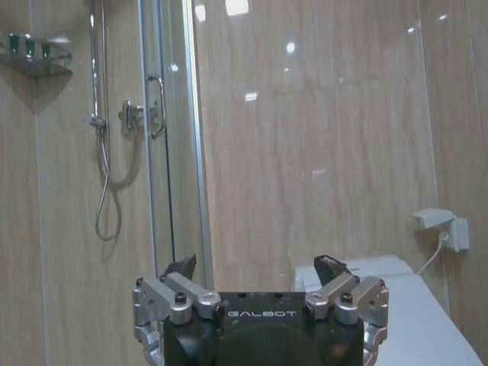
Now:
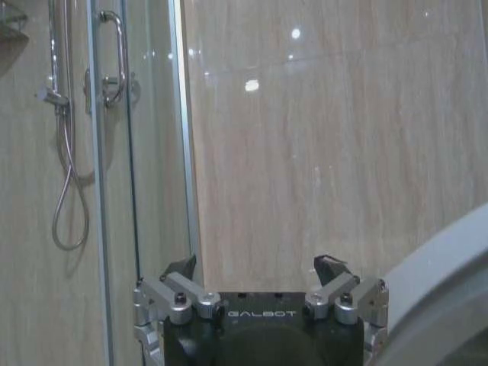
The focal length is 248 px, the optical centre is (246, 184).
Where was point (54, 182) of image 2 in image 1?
[93, 187]
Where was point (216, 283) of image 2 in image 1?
[222, 266]
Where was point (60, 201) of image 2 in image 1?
[98, 202]
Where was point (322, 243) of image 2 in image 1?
[304, 235]
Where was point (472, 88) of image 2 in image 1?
[417, 117]
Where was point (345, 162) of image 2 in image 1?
[322, 172]
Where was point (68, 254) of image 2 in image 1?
[104, 243]
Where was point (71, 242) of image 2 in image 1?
[107, 234]
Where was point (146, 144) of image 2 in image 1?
[175, 161]
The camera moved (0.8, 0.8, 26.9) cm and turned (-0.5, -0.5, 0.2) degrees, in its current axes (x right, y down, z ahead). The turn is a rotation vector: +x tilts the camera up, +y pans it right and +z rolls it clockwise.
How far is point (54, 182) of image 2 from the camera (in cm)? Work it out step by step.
Match in image 1: (93, 187)
Lens distortion: small
Corrected for the turn = (93, 187) rotated by (0.5, 0.5, -0.2) degrees = (96, 185)
Parallax in x = 96 - 54 = 42 px
Pixels from centre = 96 - 246 = -150 px
Depth = (focal length × move right - pixels from centre × move ahead) / parallax = (248 × 0.8 - (-150) × 26.9) / 42 = (198.4 - (-4035)) / 42 = 4233.4 / 42 = 100.8 cm
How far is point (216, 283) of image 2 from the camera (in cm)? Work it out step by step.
Match in image 1: (222, 266)
Lens distortion: small, but non-square pixels can throw off triangulation
Depth ≈ 89.2 cm
